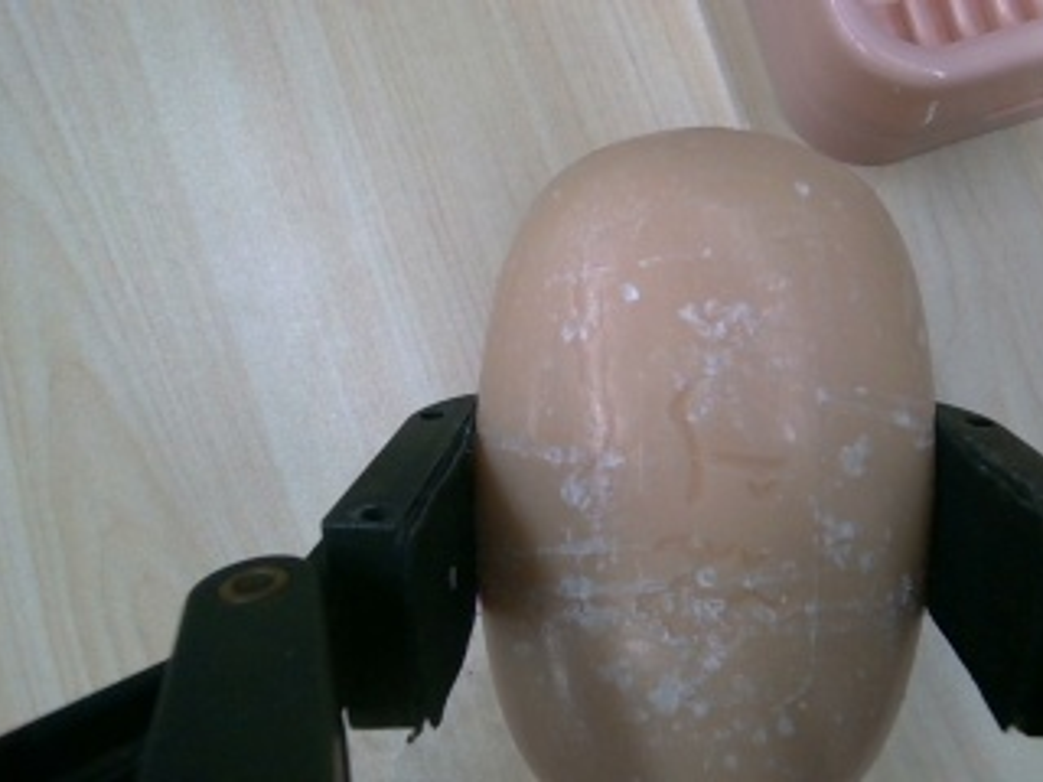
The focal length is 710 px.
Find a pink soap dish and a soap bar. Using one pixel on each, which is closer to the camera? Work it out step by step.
Pink soap dish: at (901, 73), depth ≈ 12.1 cm
Soap bar: at (705, 408), depth ≈ 7.1 cm
Compare the depths: 7.1 < 12.1
Closer: soap bar
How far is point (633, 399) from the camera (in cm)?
7.1
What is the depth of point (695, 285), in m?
0.072
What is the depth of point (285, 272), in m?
0.154
